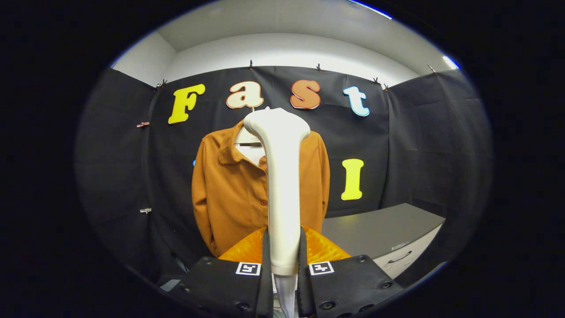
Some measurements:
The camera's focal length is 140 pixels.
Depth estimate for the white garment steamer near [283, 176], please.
about 122 millimeters
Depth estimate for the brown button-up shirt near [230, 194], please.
about 396 millimeters
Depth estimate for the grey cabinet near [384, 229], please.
about 372 millimeters
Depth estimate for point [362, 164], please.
about 886 millimeters
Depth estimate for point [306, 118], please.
about 837 millimeters
